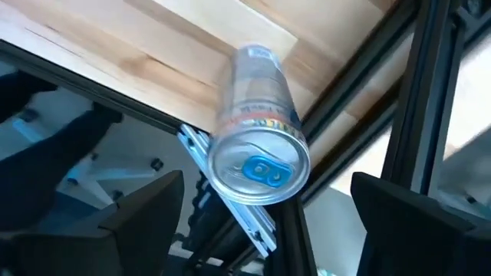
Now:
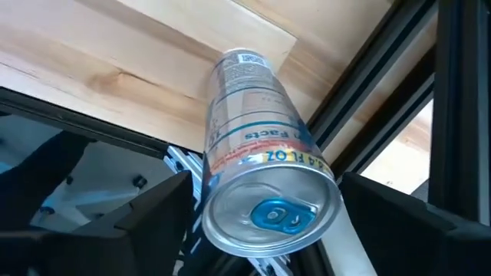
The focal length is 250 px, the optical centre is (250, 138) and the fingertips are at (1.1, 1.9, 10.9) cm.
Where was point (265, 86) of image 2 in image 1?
[267, 75]
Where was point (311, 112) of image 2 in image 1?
[309, 105]
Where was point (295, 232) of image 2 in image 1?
[276, 186]
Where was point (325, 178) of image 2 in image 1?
[298, 144]
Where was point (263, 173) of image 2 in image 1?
[252, 134]
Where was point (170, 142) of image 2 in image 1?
[184, 121]
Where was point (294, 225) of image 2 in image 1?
[275, 179]
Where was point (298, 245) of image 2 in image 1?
[278, 198]
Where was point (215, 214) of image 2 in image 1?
[216, 165]
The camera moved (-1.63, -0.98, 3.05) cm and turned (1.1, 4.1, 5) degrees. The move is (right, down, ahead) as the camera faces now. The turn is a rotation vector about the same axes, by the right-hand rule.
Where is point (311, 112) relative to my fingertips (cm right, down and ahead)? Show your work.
Match in image 1: (309, 105)
Lens distortion: small
Without the rotation = (309, 105) rotated by (-1.1, -4.1, -5) degrees = (287, 106)
Disparity in x = 287 − 311 = -24 px
Pixels from centre = 287 − 250 = 37 px
Depth = (focal length × move right − pixels from centre × move ahead) / disparity = (250 × (-1.63) − 37 × 3.05) / (-24) = (-407.5 − 112.85) / (-24) = -520.35 / (-24) = 21.7 cm
Right of the camera = (x − centre x) × depth / focal length = (311 − 250) × 21.7 / 250 = 5.3 cm
Down from the camera = (y − centre y) × depth / focal length = (112 − 138) × 21.7 / 250 = -2.3 cm
Offset = (right, down, depth) − fingertips = (5.3, -2.3, 21.7) − (1.1, 1.9, 10.9) = (4.2, -4.2, 10.8) cm
Would closing now pinch that exact spot? no
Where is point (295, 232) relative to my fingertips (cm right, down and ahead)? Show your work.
Match in image 1: (276, 186)
Lens distortion: small
Without the rotation = (276, 186) rotated by (-1.1, -4.1, -5) degrees = (262, 189)
Disparity in y = 189 − 232 = -43 px
Pixels from centre = 189 − 138 = 51 px
Depth = (focal length × move down − pixels from centre × move ahead) / disparity = (250 × (-0.98) − 51 × 3.05) / (-43) = (-245 − 155.55) / (-43) = -400.55 / (-43) = 9.3 cm
Right of the camera = (x − centre x) × depth / focal length = (295 − 250) × 9.3 / 250 = 1.7 cm
Down from the camera = (y − centre y) × depth / focal length = (232 − 138) × 9.3 / 250 = 3.5 cm
Offset = (right, down, depth) − fingertips = (1.7, 3.5, 9.3) − (1.1, 1.9, 10.9) = (0.6, 1.6, -1.6) cm
Would closing now pinch that exact spot? maybe
